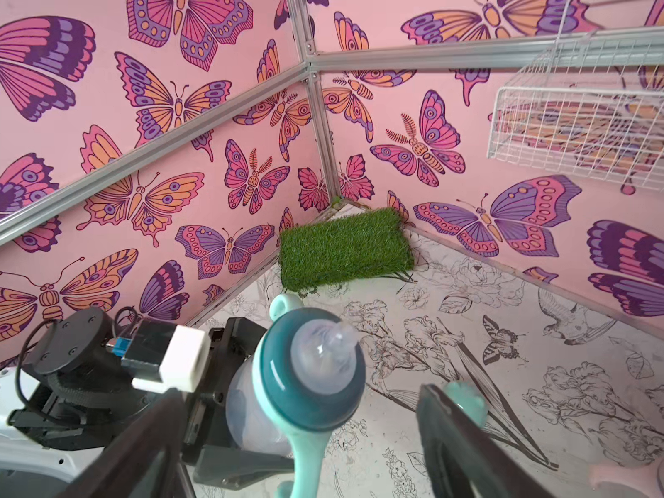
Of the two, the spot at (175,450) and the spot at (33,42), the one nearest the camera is the spot at (175,450).
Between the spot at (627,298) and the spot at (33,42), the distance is 107.2 cm.
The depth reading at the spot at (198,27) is 53.3 cm.
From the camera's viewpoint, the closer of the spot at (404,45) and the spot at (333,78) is the spot at (404,45).
